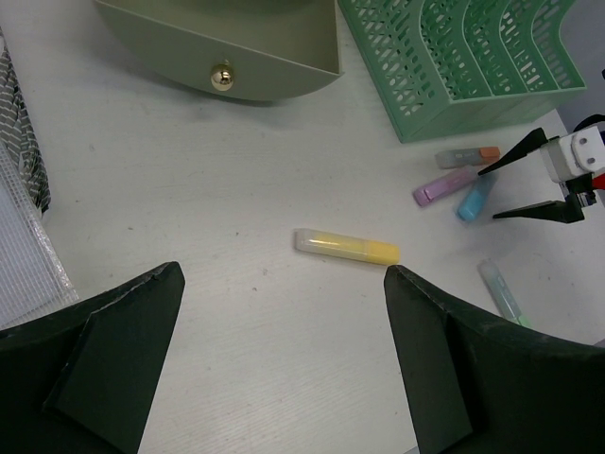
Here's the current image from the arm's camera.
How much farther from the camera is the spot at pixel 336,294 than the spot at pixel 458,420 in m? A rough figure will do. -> 0.30 m.
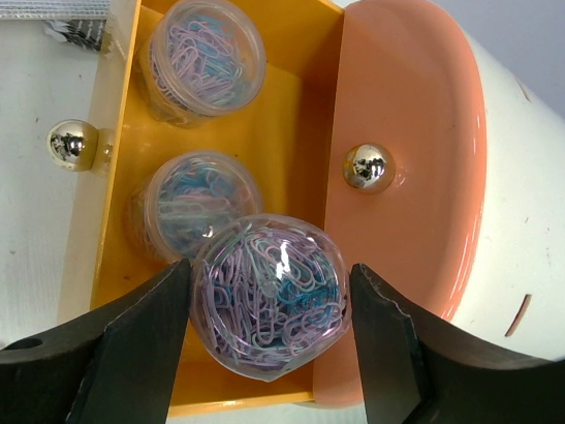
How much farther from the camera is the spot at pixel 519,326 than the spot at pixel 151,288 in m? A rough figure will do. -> 0.08 m.
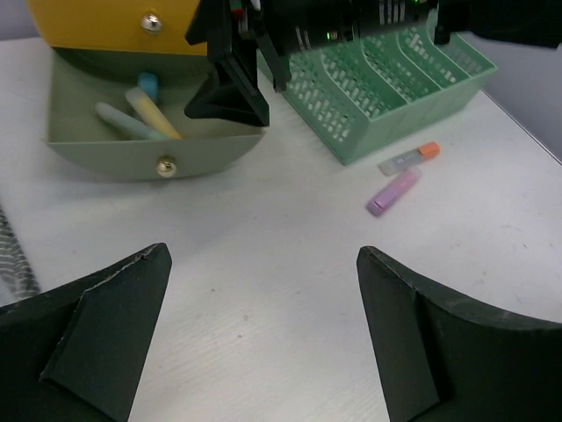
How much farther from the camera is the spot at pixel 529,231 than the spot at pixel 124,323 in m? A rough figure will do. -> 0.41 m.
